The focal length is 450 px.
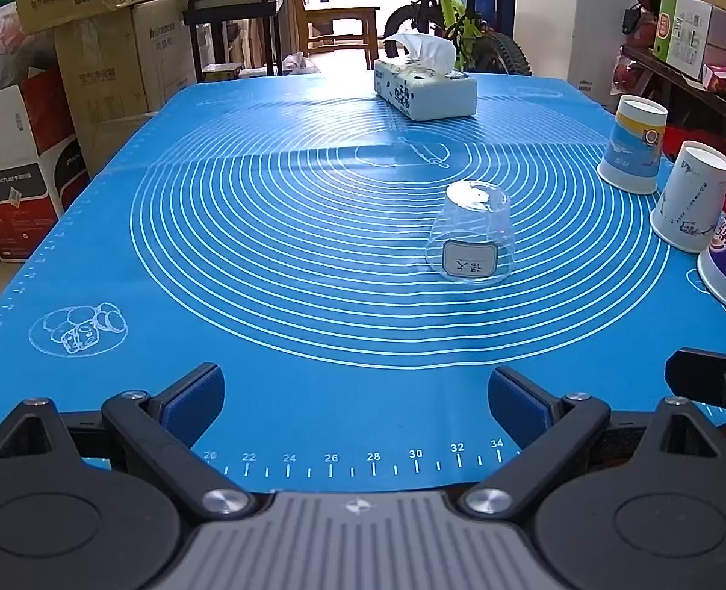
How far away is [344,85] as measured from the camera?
62.7 cm

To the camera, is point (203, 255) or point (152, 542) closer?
point (152, 542)

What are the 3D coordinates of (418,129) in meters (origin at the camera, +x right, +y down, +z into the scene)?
(0.064, -0.188, 0.488)

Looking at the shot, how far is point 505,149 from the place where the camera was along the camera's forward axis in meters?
0.44

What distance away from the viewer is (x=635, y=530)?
4.8 cm

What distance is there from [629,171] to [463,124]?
209 millimetres

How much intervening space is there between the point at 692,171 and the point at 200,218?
40.9 cm

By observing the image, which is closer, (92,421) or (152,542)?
(152,542)

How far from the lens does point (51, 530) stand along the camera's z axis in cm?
4.6

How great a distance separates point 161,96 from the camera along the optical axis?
0.85m

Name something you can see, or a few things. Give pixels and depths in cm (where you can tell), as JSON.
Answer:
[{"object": "bicycle", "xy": [437, 8], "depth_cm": 135.1}, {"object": "clear plastic cup", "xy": [471, 241]}, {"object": "tissue box", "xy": [426, 94], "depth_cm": 48.2}, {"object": "blue mat", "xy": [298, 243], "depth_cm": 32.6}]

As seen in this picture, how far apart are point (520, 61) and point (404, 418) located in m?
0.83

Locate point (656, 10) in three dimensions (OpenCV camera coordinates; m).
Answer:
(0.920, -0.859, 0.959)

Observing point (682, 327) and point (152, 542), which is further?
point (682, 327)

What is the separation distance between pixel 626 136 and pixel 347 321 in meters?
0.32

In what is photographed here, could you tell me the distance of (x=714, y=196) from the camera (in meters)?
0.27

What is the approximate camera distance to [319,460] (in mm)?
198

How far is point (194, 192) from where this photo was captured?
1.281ft
